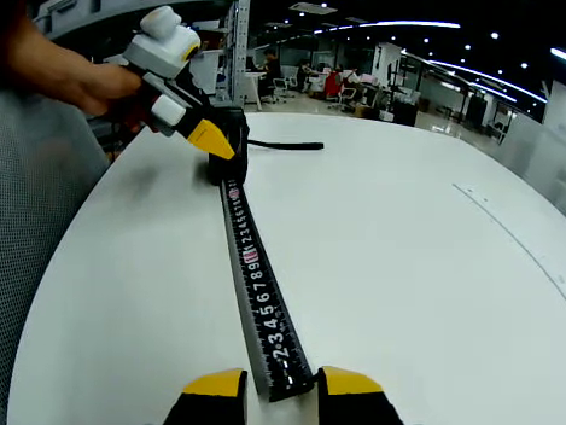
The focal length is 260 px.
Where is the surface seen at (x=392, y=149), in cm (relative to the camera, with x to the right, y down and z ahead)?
(22.9, -14.0, 49.4)

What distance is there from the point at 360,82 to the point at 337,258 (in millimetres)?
5169

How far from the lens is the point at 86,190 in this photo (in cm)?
29.4

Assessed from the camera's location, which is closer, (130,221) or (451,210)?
(130,221)

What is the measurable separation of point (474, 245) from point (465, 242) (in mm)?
15

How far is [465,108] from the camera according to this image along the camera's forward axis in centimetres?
457.9

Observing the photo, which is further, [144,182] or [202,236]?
[144,182]

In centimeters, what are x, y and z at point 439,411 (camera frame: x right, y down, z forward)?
(9.5, 11.3, 9.5)

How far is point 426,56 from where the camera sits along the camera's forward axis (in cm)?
478.2

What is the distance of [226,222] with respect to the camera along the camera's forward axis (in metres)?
0.229

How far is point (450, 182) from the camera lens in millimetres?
390

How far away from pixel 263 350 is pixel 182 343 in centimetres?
5.2

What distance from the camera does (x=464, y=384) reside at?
107 mm

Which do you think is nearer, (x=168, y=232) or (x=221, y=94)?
(x=168, y=232)

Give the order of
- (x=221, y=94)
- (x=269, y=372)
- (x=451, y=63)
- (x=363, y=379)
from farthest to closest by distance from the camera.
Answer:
(x=451, y=63) > (x=221, y=94) > (x=269, y=372) > (x=363, y=379)

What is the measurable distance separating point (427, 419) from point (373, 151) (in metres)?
0.443

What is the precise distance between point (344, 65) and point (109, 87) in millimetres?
6645

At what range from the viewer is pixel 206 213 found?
24.4cm

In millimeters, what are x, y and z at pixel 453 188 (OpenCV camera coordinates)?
(290, -50, 367)

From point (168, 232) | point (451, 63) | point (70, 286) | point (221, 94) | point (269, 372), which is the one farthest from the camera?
point (451, 63)

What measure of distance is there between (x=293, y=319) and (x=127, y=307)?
11.7 cm

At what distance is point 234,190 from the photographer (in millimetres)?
266

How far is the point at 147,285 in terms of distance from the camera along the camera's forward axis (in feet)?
0.535
